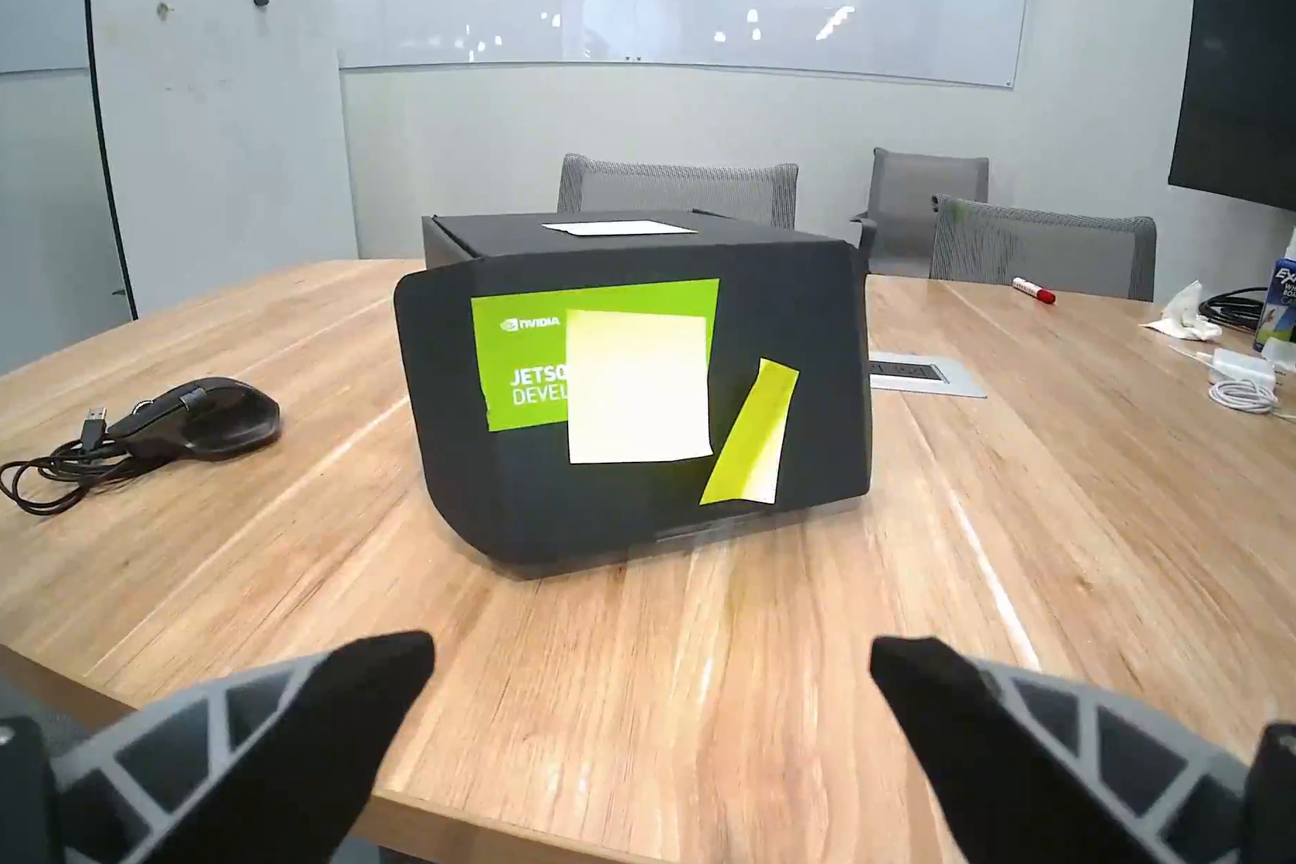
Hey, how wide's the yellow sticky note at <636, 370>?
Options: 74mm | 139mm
74mm
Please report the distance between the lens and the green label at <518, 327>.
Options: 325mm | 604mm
325mm
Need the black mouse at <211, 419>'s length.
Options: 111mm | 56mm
111mm
